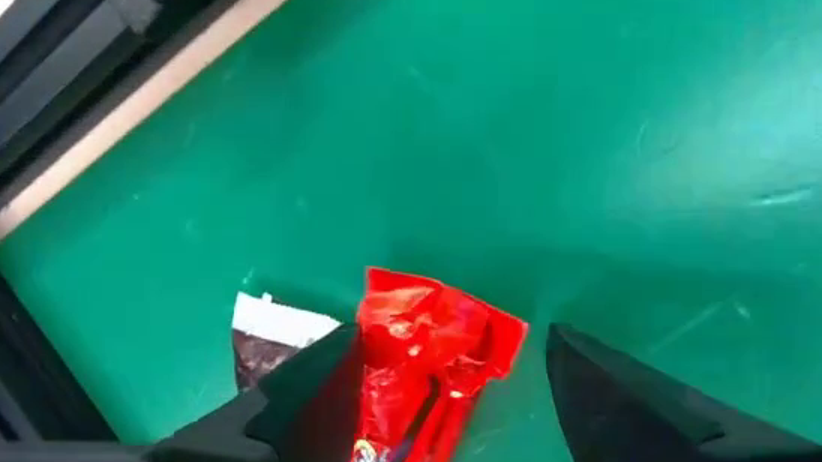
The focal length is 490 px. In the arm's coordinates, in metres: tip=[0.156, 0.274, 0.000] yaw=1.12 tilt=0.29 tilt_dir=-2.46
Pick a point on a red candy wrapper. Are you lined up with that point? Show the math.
Red candy wrapper: at (441, 341)
Going straight down, the gripper lands at: (461, 348)
Offset right in the picture ≈ -0.003 m
Offset up in the picture ≈ 0.005 m
Picture right, in the arm's axes = (cos(yaw), sin(yaw)) = (cos(1.12), sin(1.12)) = (0.436, 0.900)
Picture up, in the arm's axes = (-sin(yaw), cos(yaw)) = (-0.900, 0.436)
Move = offset right × picture right + offset up × picture up = -0.003 × (0.436, 0.900) + 0.005 × (-0.900, 0.436) = (-0.006, -0.001) m
Target = tip + move = (0.156, 0.274) + (-0.006, -0.001) = (0.150, 0.273) m
Distance to move = √((-0.006)² + (-0.001)²) = 0.006 m
Lined up (within 0.02 m)? 0.006 < 0.02, so yes
